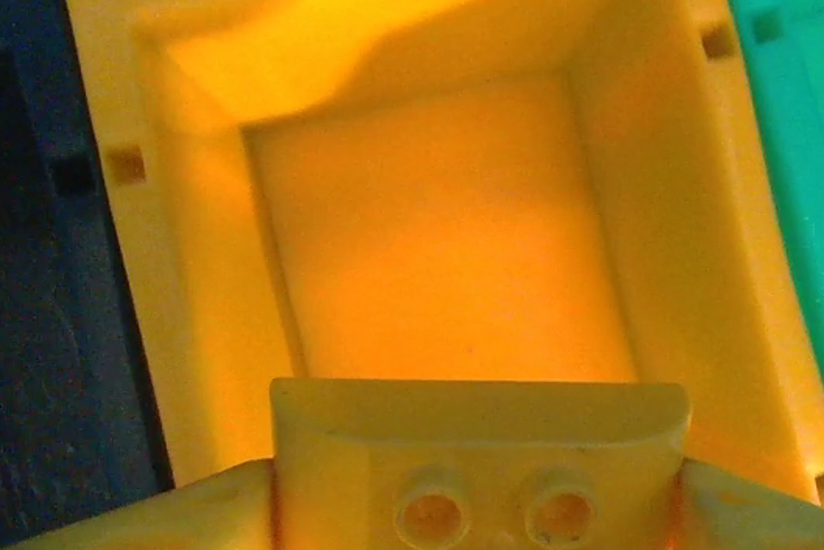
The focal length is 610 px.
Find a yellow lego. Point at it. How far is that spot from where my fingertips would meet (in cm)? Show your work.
Where the fingertips would meet: pixel (473, 500), depth ≈ 9.3 cm
Yellow lego: pixel (482, 513), depth ≈ 7.7 cm
Forward = object depth - fingertip depth = 7.7 - 9.3 = -1.6 cm
Right of the fingertips ≈ 0.1 cm
Down from the fingertips ≈ -0.4 cm
Straight-line distance = √(forward² + right² + down²) = √((-1.6)² + 0.1² + (-0.4)²) = 1.7 cm
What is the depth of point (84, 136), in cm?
10.6
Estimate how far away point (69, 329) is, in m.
0.178
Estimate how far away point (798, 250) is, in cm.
11.6
